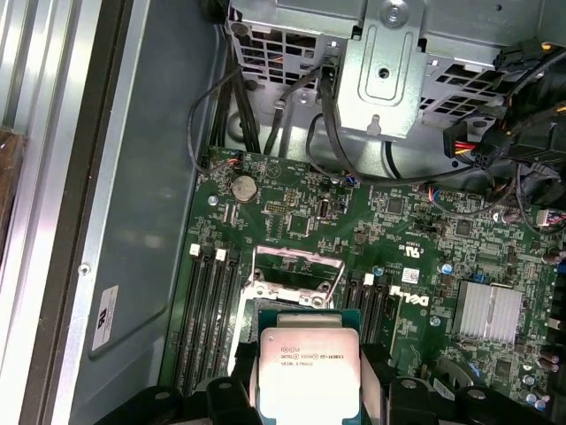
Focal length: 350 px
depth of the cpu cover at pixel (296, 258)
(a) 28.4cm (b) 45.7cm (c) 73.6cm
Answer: (a)
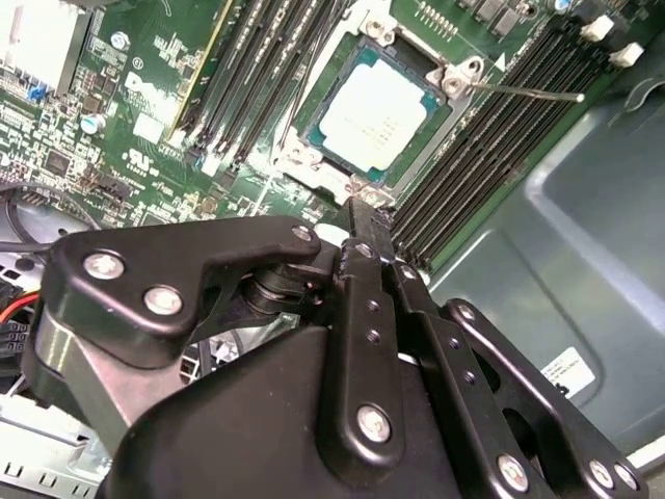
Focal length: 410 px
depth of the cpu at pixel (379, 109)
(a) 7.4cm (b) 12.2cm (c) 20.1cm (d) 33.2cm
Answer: (c)
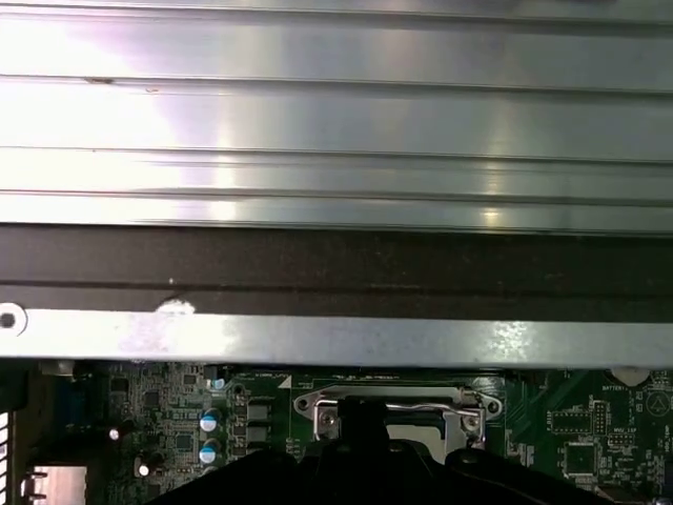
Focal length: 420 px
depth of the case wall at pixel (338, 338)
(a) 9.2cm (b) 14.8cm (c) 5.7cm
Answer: (c)
